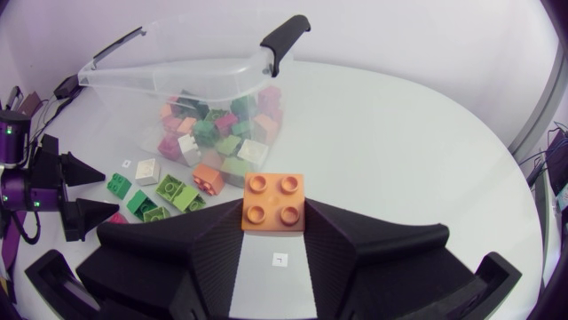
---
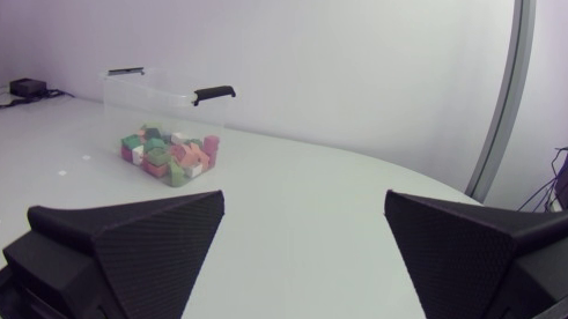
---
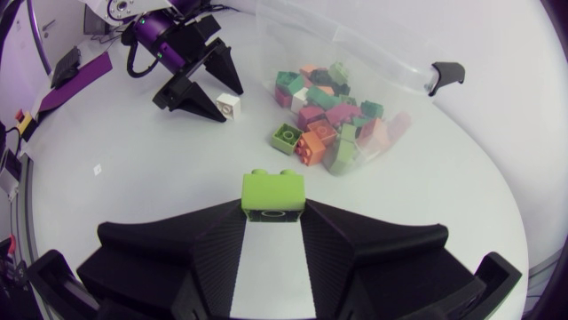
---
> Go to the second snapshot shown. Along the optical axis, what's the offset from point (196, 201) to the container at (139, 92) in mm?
The container at (139, 92) is 306 millimeters farther back.
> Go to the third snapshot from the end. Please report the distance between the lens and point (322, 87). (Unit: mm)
Its depth is about 404 millimeters.
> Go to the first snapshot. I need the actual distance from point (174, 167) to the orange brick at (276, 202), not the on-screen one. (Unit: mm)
They're about 240 millimeters apart.
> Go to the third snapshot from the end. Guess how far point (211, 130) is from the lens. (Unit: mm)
About 171 millimeters from the camera.
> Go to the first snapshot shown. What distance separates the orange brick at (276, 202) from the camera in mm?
95 millimeters.
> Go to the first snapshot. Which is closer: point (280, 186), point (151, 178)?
Point (280, 186) sits closer.
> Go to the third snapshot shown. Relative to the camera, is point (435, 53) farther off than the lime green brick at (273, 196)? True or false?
True
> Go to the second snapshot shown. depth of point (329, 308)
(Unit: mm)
281 millimeters.
